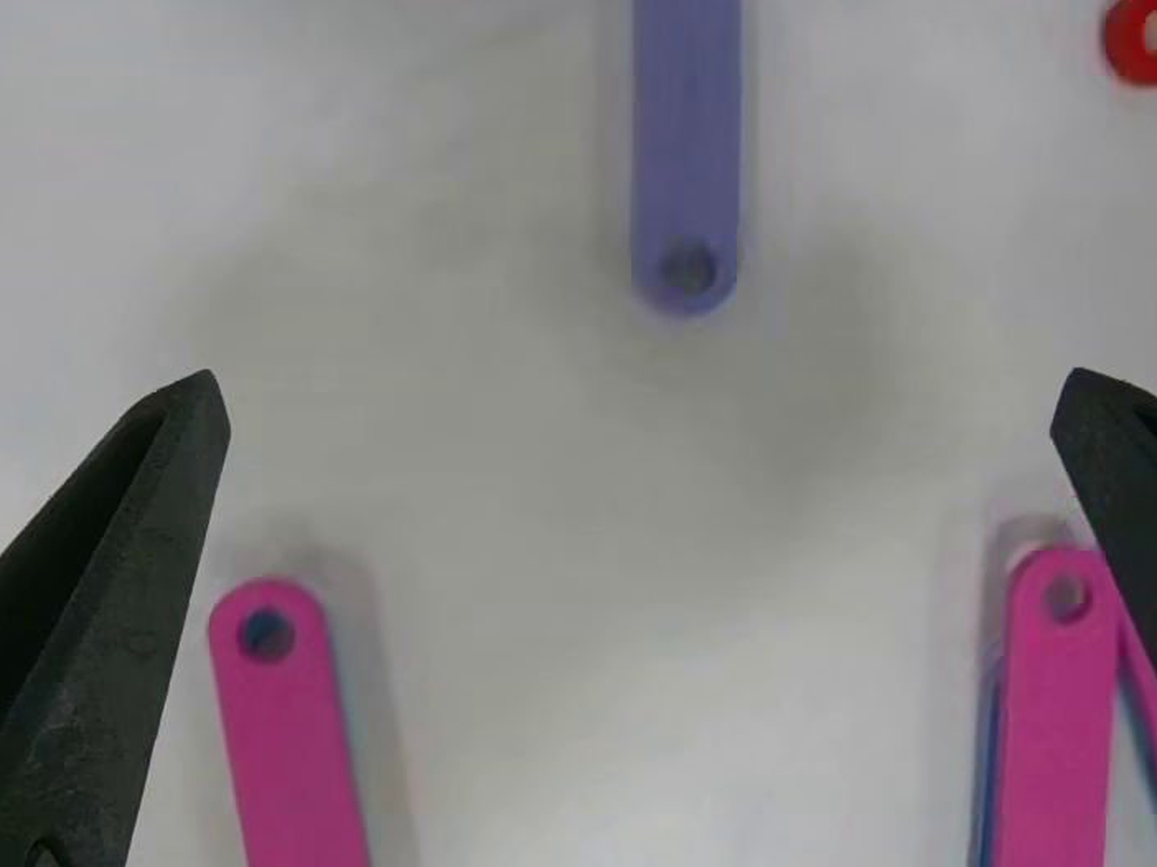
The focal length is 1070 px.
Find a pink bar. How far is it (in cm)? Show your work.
Position in the image: (289, 744)
Opposite edges: (240, 816), (355, 795)
Span in pixels = √((355 − 240)² + (816 − 795)²) = 117 px
True span ≈ 2.0 cm
Depth = focal length × true span / span in pixels = 1070 × 2.0 / 117 = 18.3 cm
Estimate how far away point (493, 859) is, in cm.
19.8
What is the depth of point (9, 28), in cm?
18.0
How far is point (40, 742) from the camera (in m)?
0.07
